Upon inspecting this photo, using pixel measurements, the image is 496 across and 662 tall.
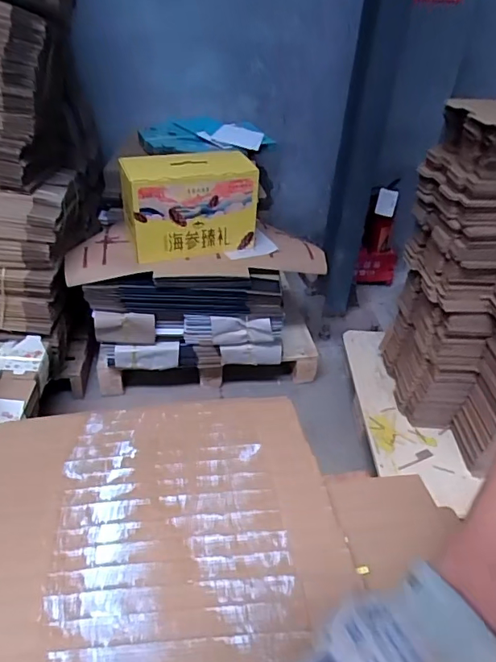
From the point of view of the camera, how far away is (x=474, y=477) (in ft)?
4.704

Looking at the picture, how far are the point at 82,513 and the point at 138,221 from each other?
102.1 centimetres

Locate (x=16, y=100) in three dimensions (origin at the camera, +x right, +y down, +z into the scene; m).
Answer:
(-0.564, -0.562, 1.194)

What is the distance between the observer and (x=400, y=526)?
1.827ft

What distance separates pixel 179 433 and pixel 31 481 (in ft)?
0.619

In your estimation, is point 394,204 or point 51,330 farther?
point 394,204

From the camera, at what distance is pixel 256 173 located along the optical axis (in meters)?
1.489

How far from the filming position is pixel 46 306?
147.6 centimetres

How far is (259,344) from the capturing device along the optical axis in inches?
66.79

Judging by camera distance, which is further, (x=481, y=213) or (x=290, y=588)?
(x=481, y=213)

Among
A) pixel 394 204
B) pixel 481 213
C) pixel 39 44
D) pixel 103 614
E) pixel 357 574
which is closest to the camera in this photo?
pixel 103 614

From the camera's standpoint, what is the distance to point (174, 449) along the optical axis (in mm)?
634

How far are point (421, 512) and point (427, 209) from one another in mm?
1143

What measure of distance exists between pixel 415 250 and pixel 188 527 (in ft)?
4.347

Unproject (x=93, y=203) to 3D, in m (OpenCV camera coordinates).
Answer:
(-0.597, -0.494, 1.898)

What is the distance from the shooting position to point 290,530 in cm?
53.1

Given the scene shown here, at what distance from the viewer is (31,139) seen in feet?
4.098

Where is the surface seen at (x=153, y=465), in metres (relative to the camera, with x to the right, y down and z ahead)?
(-0.118, 0.167, 0.610)

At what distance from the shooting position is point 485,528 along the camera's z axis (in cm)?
35.1

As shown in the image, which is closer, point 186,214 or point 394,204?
point 186,214

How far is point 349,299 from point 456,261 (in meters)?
1.066

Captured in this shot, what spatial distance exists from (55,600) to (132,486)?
0.143 meters

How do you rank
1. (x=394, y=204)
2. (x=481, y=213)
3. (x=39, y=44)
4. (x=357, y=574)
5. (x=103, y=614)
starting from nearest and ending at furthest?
(x=103, y=614) → (x=357, y=574) → (x=39, y=44) → (x=481, y=213) → (x=394, y=204)
